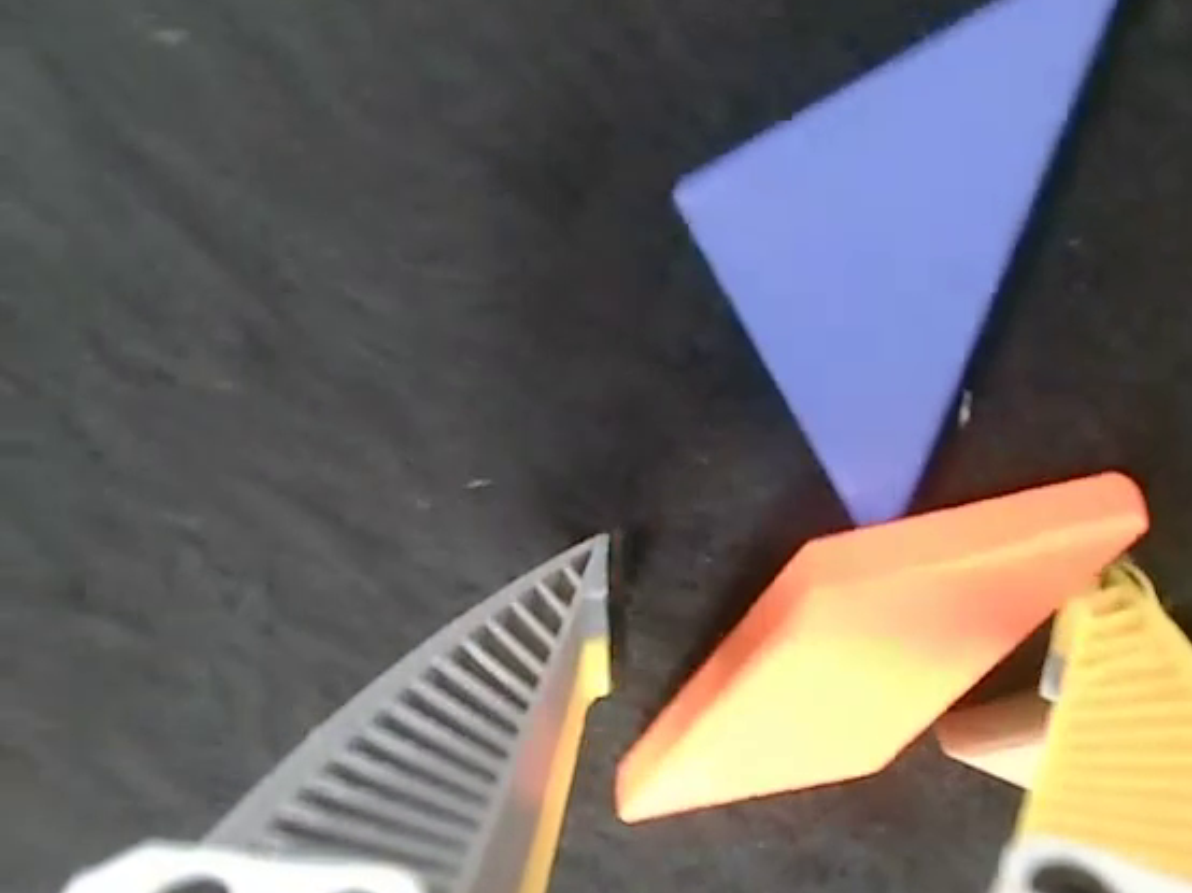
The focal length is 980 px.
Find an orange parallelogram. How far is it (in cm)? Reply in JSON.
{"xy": [887, 618], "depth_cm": 10.8}
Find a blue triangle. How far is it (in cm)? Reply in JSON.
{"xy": [857, 235], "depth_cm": 10.0}
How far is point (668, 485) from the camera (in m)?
0.122
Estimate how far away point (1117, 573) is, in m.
0.115
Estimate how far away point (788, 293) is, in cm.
10.3
